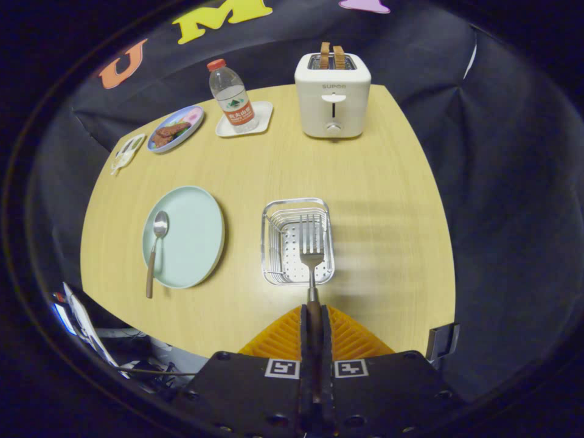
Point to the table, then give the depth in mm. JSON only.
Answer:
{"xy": [263, 164], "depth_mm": 372}

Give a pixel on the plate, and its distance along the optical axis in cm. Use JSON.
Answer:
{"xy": [193, 237], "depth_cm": 32.9}

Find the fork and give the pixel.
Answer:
(311,246)

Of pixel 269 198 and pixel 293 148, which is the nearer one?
pixel 269 198

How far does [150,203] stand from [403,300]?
57.2 cm

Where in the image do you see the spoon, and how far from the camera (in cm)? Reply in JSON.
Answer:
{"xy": [156, 243], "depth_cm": 32.4}

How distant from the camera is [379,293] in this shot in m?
0.25

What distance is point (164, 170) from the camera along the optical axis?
42.2cm

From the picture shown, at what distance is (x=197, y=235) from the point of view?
0.33m

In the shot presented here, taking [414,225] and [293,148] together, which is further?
[293,148]

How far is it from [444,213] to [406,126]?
0.26 m

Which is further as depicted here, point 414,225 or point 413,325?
point 414,225

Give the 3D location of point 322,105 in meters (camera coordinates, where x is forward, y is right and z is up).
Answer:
(0.267, 0.042, 0.213)

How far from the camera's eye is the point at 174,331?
0.27 metres

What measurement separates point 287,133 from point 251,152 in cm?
9.2

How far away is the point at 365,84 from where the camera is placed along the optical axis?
21.3cm

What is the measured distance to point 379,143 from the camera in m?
0.35

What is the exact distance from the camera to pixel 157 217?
345 mm

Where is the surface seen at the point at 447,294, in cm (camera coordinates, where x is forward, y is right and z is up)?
(22.1, 24.9, -14.3)

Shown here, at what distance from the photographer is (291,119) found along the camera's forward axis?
408 mm

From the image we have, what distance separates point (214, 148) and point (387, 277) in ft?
1.54

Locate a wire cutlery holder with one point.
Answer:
[272,243]
